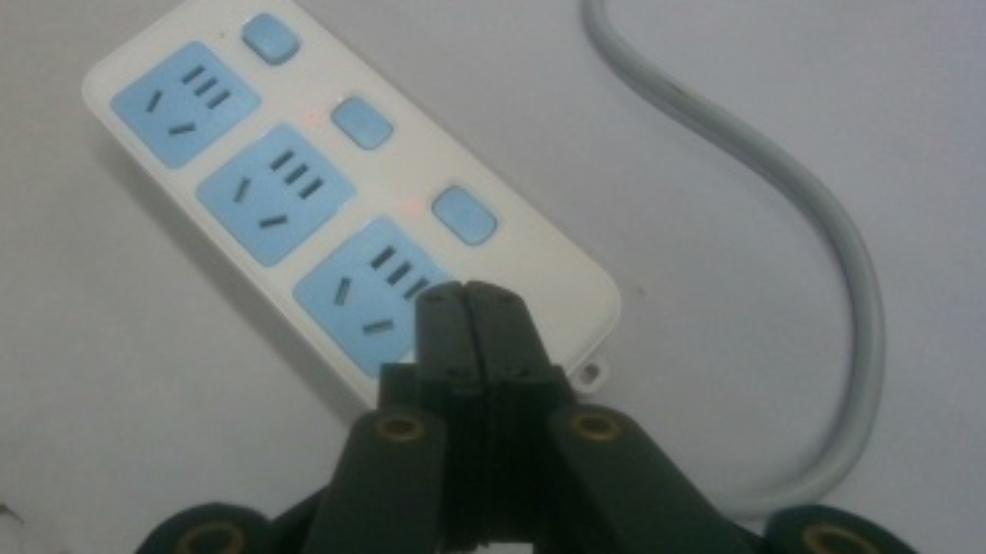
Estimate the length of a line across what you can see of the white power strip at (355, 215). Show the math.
Actual span ≈ 7.0 cm
Edge pixels: (277, 305), (435, 124)
Span in the image = √((435 - 277)² + (305 - 124)²) = 240 px
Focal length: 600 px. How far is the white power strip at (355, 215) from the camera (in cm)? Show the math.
Distance from the camera = focal length · actual span / span in the image = 600 · 7.0 / 240 = 17.5 cm
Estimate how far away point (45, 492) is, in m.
0.169
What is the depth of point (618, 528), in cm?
5.6
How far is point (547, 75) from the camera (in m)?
0.214
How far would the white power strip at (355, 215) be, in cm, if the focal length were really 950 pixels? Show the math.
Distance from the camera = focal length · actual span / span in the image = 950 · 7.0 / 240 = 27.7 cm
